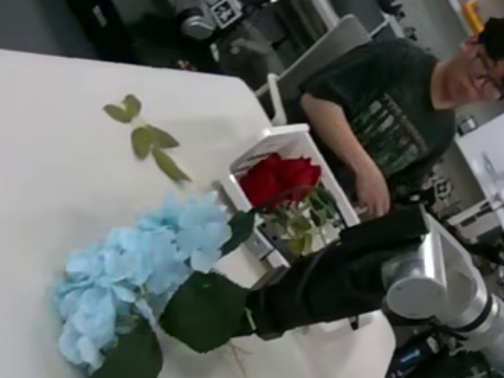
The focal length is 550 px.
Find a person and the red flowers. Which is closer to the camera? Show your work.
Person: at (401, 106), depth: about 150.0 cm
Red flowers: at (283, 178), depth: about 94.4 cm
Comparison: 94.4 < 150.0
Closer: red flowers
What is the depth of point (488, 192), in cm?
314.9
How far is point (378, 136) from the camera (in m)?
1.528
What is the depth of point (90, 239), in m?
0.609
